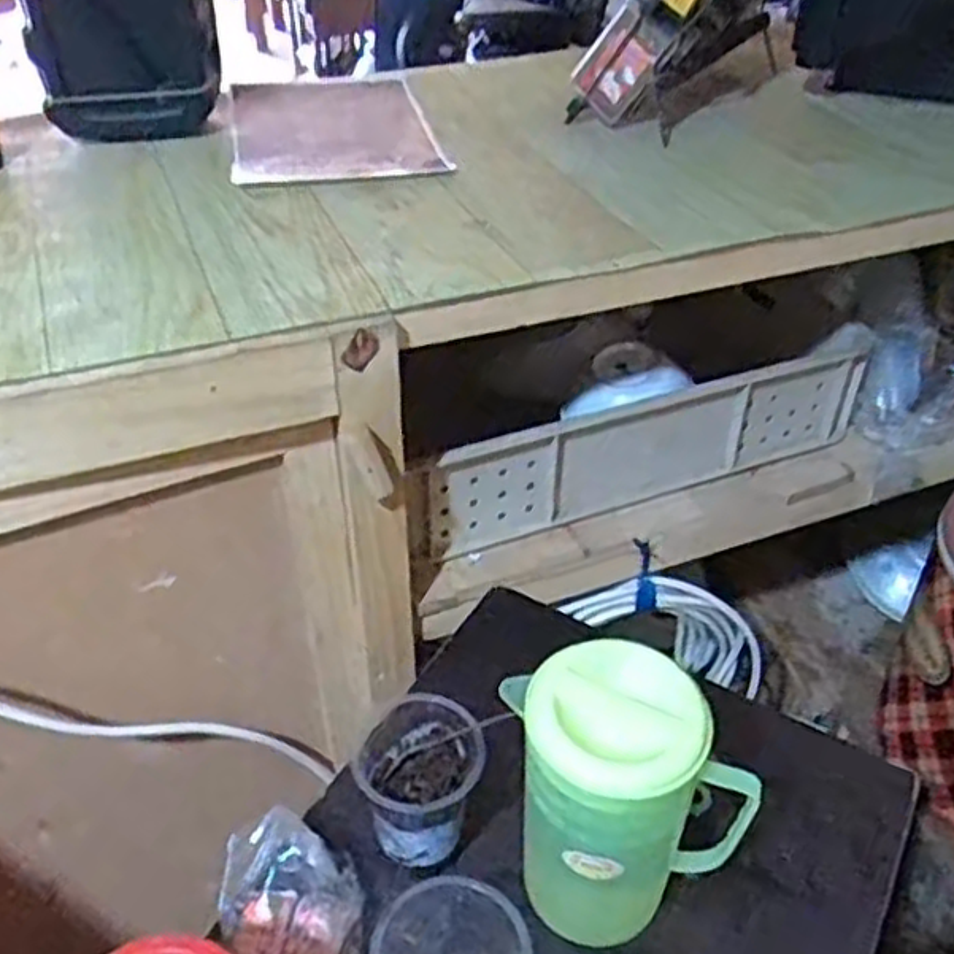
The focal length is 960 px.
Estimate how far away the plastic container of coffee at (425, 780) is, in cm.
67.1
